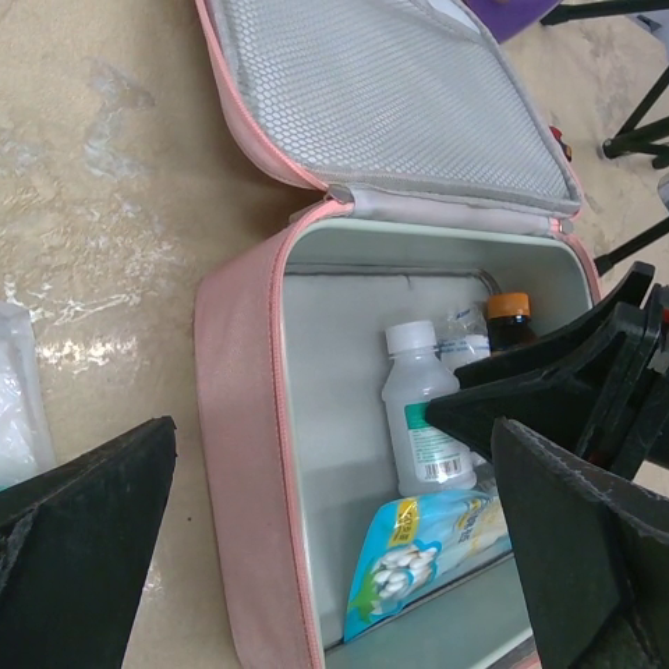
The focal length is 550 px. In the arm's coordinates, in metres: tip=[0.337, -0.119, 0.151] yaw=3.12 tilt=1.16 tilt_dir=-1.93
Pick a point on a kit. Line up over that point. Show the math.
Kit: pixel (388, 105)
Going straight down, the gripper lands at: (162, 435)
Offset right in the image ≈ 0.080 m
Offset up in the image ≈ 0.170 m
Image right, in the arm's axes = (cos(yaw), sin(yaw)) = (cos(3.12), sin(3.12)) = (-1.000, 0.022)
Image up, in the arm's axes = (-sin(yaw), cos(yaw)) = (-0.022, -1.000)
Move = offset right * image right + offset up * image up = 0.080 * (-1.000, 0.022) + 0.170 * (-0.022, -1.000) = (-0.084, -0.168) m
New position = tip + move = (0.337, -0.119) + (-0.084, -0.168) = (0.253, -0.287) m
Distance to move = sqrt((-0.084)^2 + (-0.168)^2) = 0.188 m
Lined up already (within 0.02 m)? 0.188 >= 0.02, so no
